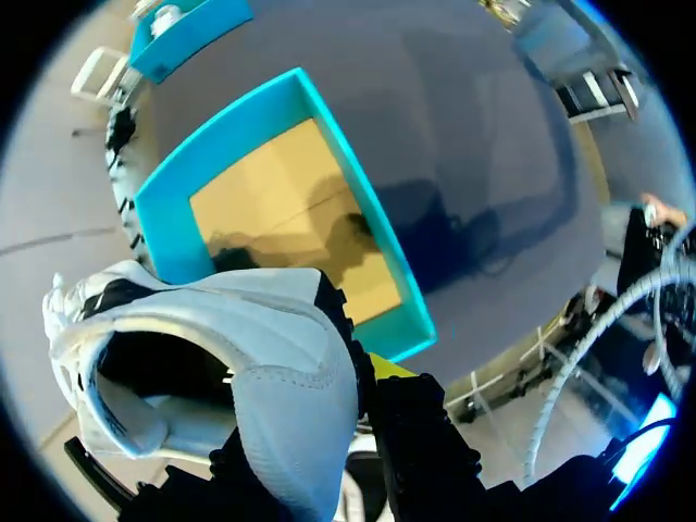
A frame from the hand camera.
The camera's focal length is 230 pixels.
- how far away is the spot at (413,358) from the camera in this shot
Give it in inches. Format: JSON
- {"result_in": 16.0}
- Say which is more distant from the camera: the spot at (381,266) or the spot at (306,101). Format: JSON
- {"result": "spot at (381,266)"}
- Say the depth of the spot at (373,154). Give it in inches. Format: JSON
- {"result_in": 13.5}
- How far is the spot at (175,174) from where the picture was taken in inches? Format: JSON
- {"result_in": 10.1}
- Range to the spot at (197,270) in inches? Format: JSON
- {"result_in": 12.7}
